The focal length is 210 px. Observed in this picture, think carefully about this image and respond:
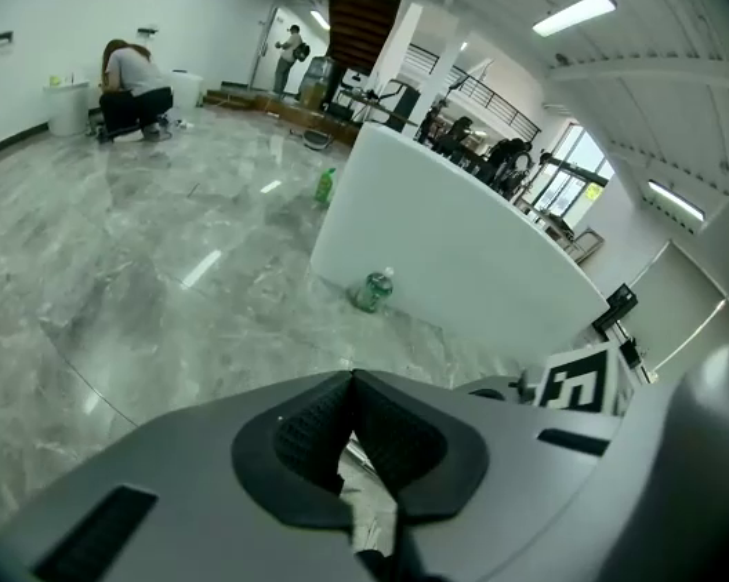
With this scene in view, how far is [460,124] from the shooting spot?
3.142 m

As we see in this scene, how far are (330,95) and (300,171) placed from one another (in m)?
3.390

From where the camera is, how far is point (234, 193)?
921 millimetres

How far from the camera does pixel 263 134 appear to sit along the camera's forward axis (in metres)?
1.812

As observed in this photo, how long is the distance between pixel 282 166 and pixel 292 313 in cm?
134.5

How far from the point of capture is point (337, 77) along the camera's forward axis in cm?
291.5

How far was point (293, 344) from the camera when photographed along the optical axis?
0.596 metres

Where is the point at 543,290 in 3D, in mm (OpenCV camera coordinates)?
(735, 13, 724)

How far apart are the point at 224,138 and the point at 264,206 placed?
1.240 m

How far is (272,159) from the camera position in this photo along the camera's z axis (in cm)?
142.3

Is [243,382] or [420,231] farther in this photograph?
[420,231]

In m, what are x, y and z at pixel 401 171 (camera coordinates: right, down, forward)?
(0.104, -0.327, 0.519)

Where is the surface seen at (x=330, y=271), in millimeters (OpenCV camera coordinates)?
(-131, -77, 800)

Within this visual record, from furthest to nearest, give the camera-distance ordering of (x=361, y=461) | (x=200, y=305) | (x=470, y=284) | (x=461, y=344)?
(x=461, y=344)
(x=470, y=284)
(x=200, y=305)
(x=361, y=461)

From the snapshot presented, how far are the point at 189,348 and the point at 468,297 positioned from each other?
944 millimetres

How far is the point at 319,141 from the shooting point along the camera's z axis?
208.7cm

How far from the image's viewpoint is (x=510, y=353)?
3.363 feet

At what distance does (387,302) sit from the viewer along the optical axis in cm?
86.3

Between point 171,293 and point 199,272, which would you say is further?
point 199,272

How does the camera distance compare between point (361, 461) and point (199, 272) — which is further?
point (199, 272)

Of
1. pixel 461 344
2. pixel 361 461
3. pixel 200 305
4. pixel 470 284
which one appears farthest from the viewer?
pixel 461 344

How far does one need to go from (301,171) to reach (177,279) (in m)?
1.323

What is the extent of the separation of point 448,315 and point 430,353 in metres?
0.186
